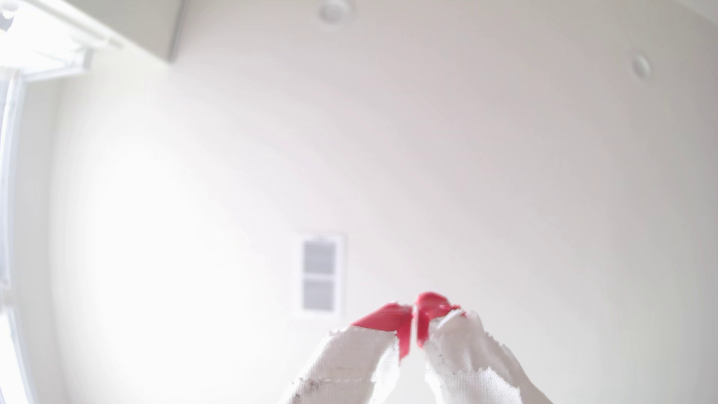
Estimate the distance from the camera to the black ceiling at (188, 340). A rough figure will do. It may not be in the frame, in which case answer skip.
skip

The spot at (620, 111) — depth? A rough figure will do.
1009 mm

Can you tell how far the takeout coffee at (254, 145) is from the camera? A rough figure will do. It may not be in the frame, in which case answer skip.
skip

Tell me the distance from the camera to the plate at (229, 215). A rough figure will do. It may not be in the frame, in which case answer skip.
skip

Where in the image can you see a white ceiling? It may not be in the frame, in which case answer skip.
(466, 116)

